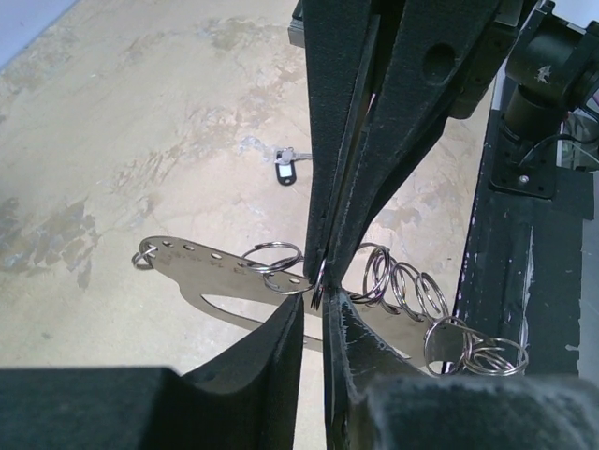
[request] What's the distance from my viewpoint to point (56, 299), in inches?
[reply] approx. 17.0 inches
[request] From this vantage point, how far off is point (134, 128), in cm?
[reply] approx. 55.0 centimetres
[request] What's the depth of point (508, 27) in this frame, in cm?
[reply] approx. 10.8 centimetres
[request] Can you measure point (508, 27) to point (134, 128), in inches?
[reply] approx. 20.7 inches
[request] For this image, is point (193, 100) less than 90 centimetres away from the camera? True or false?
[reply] true
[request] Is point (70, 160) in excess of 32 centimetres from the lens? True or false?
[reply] true
